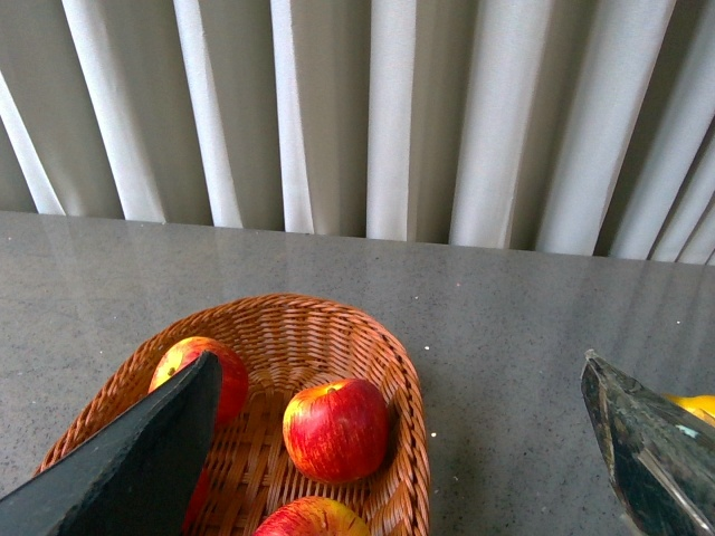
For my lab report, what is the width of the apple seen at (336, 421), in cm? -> About 7.1 centimeters
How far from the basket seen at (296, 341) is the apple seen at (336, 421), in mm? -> About 159 millimeters
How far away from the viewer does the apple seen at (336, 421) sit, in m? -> About 0.284 meters
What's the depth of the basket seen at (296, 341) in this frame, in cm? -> About 43.4 centimeters
